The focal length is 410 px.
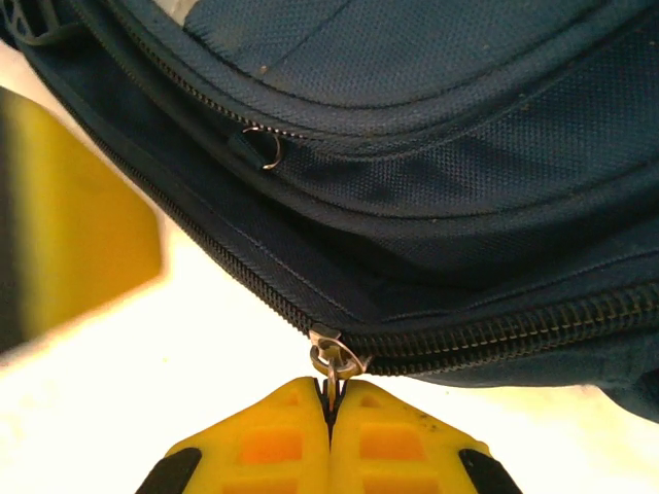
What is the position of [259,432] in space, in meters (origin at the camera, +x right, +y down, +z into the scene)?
(-0.012, 0.032, 0.070)

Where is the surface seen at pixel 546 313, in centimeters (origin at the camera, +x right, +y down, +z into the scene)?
(4.9, 1.4, 9.1)

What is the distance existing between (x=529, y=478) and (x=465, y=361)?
0.08 m

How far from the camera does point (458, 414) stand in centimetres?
15.1

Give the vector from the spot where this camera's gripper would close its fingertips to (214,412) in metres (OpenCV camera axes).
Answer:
(-0.051, 0.035, 0.082)

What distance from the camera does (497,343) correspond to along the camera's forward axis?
0.09 m

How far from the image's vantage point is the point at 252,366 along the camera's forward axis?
17.1 centimetres

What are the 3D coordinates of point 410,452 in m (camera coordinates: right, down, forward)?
(0.014, 0.034, 0.068)

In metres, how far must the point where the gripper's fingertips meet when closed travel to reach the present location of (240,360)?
0.09

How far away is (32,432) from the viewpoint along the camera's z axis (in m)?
0.20

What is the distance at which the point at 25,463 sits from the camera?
7.83 inches

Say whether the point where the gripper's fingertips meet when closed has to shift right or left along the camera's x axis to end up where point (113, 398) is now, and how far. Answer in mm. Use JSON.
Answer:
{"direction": "left", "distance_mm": 102}

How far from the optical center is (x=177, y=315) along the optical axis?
0.18 m

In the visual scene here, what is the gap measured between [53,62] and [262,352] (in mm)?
149

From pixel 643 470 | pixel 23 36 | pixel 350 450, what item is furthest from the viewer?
pixel 23 36

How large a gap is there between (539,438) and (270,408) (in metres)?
0.12

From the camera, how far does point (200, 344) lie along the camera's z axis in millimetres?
177

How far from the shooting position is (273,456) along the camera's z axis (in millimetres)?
64

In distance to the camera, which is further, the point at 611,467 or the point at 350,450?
the point at 611,467

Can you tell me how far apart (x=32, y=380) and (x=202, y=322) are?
10.1cm

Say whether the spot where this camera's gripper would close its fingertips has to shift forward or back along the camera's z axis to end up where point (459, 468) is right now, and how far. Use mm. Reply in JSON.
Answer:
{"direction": "back", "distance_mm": 36}

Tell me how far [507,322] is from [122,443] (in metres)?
0.18

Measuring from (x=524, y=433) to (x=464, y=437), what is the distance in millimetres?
100

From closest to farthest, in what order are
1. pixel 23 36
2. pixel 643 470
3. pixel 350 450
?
pixel 350 450 < pixel 643 470 < pixel 23 36

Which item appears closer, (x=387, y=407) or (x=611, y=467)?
(x=387, y=407)

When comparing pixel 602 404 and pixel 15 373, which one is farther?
pixel 15 373

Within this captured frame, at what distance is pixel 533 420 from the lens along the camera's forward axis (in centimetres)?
14.5
